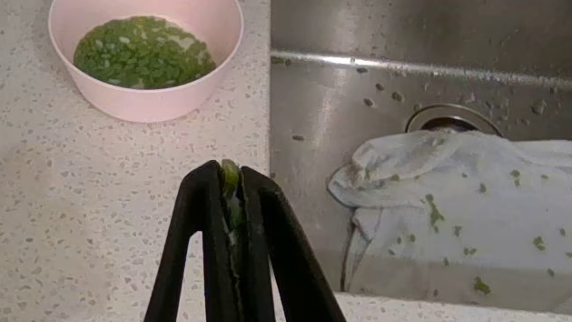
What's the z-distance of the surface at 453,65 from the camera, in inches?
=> 27.3 inches
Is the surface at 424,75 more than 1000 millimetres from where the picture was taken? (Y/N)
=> N
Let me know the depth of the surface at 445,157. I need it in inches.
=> 23.9 inches
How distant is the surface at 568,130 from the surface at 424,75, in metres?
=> 0.157 metres
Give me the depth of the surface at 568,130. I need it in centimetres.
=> 68.1 centimetres
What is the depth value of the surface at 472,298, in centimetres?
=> 54.4 centimetres
